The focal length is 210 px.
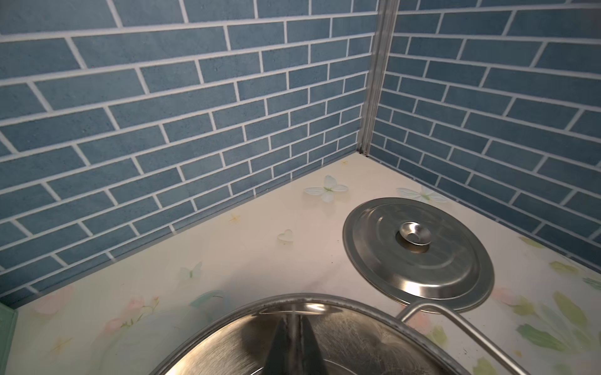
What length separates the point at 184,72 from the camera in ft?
1.154

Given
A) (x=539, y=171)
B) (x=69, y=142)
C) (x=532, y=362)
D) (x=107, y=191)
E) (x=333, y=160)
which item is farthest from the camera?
(x=333, y=160)

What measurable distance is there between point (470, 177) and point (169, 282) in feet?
2.291

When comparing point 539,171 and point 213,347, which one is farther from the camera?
point 539,171

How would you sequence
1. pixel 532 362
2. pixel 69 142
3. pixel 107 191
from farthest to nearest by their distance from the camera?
pixel 107 191 → pixel 69 142 → pixel 532 362

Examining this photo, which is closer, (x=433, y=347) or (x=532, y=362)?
(x=433, y=347)

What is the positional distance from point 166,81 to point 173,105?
36 millimetres

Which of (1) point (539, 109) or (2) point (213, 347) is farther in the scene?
(1) point (539, 109)

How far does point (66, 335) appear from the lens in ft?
1.063

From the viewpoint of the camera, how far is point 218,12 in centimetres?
33.8

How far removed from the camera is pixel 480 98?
1.463 feet

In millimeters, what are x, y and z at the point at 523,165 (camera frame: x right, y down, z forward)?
(471, -70, 430)

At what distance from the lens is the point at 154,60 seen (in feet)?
1.061

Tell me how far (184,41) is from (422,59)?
515 millimetres

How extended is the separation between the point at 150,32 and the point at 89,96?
123mm

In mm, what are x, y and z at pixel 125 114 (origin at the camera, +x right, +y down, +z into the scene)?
(-268, -130, 336)

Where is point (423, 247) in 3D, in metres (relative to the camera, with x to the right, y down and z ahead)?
(0.241, 0.082, 0.391)

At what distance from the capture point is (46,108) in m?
0.287

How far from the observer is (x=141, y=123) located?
0.353 meters

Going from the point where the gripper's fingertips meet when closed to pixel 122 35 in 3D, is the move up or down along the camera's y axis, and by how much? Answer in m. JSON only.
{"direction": "up", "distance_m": 0.267}

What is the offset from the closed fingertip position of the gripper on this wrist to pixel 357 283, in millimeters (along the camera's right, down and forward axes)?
(111, 84, 270)

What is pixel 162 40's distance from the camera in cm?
31.7

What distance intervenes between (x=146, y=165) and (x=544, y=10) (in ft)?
2.358

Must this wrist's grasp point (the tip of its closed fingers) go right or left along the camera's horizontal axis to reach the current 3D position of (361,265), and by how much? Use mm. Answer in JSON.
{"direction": "right", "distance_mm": 123}

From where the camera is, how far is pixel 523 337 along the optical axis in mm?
299

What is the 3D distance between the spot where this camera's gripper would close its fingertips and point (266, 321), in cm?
8.7

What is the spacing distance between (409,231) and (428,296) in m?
0.116
